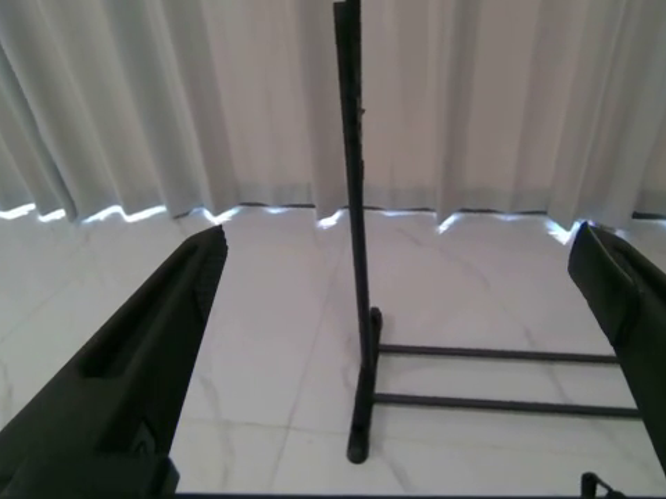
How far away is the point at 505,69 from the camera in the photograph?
49.92 inches

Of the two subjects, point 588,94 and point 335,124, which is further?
point 335,124

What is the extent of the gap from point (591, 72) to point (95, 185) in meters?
1.67

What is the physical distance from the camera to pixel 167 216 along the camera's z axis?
66.08 inches

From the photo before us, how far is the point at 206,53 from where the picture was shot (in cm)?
142.2

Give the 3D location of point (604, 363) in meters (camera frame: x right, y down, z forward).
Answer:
(0.610, 0.257, 0.963)

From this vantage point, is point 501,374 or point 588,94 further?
point 588,94

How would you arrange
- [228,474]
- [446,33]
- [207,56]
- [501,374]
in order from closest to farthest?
[228,474]
[501,374]
[446,33]
[207,56]

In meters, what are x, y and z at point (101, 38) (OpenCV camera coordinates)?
(-0.691, -0.638, 1.395)

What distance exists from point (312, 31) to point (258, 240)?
66.2cm

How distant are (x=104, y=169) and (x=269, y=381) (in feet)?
3.59

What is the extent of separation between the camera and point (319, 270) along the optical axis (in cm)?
135.2

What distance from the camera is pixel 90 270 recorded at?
1.43m

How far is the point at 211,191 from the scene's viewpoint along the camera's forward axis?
5.307 ft

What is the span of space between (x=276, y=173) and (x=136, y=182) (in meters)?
0.51

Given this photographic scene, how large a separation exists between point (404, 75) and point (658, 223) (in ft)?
3.21

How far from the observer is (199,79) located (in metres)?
1.45

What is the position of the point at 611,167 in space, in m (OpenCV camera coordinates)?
(0.859, -0.255, 1.324)

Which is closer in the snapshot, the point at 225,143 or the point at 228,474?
the point at 228,474

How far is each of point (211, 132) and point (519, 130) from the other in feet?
3.29

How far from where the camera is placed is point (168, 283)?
0.19 metres

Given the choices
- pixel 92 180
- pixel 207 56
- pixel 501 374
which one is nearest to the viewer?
pixel 501 374

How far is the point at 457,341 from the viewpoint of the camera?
3.522 ft
